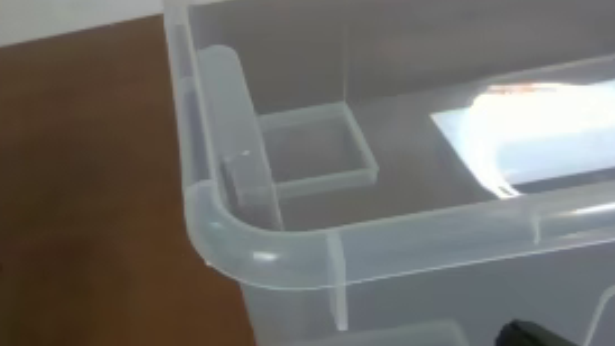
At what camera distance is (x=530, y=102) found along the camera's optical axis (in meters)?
0.441

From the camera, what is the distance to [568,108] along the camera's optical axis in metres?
0.434

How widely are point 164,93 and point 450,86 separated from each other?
183mm

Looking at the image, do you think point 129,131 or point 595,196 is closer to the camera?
point 595,196

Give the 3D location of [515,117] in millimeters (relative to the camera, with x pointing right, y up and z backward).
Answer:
(110, 31, -430)

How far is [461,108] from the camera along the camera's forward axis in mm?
442

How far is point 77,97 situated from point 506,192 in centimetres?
28.5

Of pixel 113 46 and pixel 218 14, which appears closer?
pixel 218 14

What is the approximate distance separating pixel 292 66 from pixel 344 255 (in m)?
0.271

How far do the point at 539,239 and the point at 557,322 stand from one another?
1.80 inches

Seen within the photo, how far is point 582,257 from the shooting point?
0.624 ft

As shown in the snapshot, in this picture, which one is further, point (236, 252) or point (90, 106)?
point (90, 106)

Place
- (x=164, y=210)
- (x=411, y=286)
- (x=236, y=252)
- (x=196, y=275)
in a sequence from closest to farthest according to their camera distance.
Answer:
(x=236, y=252)
(x=411, y=286)
(x=196, y=275)
(x=164, y=210)

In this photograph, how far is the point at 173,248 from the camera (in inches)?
14.37

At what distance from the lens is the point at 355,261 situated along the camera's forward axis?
16.3cm

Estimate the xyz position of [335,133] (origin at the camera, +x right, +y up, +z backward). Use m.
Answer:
(0.014, 0.023, -0.431)

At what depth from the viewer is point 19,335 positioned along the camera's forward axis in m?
0.324

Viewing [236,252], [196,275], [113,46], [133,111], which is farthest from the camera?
[113,46]

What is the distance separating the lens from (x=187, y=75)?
0.217 meters

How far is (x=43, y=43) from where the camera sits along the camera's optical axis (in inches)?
22.60

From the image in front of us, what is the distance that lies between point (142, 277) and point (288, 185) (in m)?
0.094

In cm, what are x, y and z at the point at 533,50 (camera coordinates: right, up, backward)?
(12.7, 7.2, -45.5)

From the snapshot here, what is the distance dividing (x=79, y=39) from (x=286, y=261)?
0.471 m
